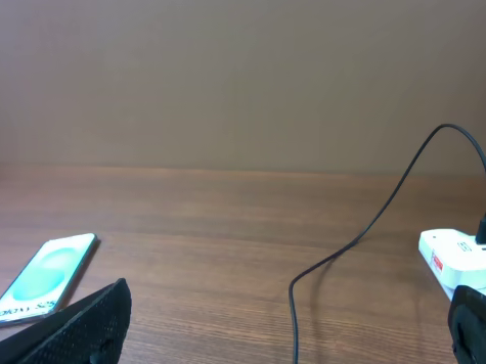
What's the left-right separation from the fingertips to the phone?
left 277 millimetres
